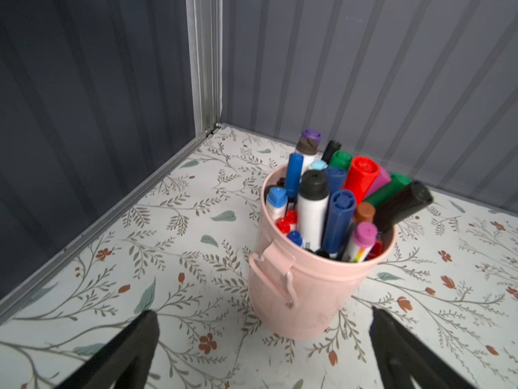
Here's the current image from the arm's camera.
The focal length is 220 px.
With the gripper as reference, the pink cup sits to the right.
From where the picture was taken, the pink cup is about 139 mm away.
